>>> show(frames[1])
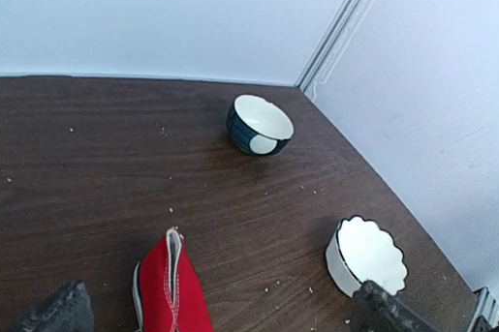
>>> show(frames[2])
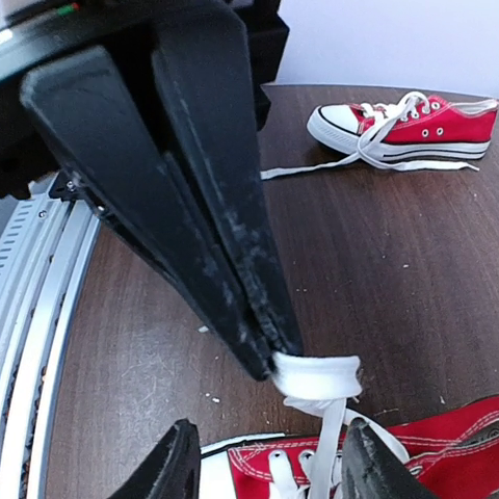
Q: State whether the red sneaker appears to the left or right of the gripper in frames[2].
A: right
